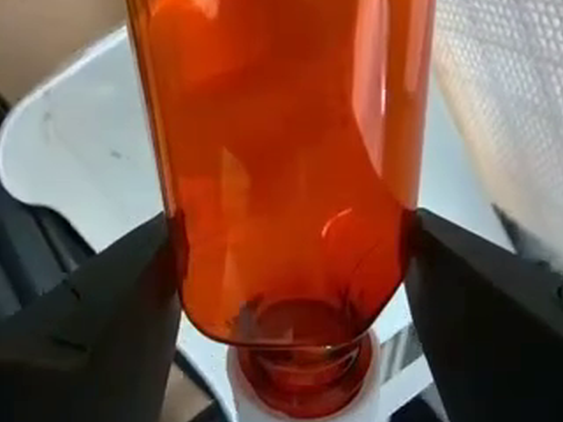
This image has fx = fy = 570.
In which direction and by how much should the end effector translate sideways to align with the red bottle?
Maybe 5mm to the left.
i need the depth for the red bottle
Its depth is about 79mm.
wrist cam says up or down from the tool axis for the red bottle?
Up.
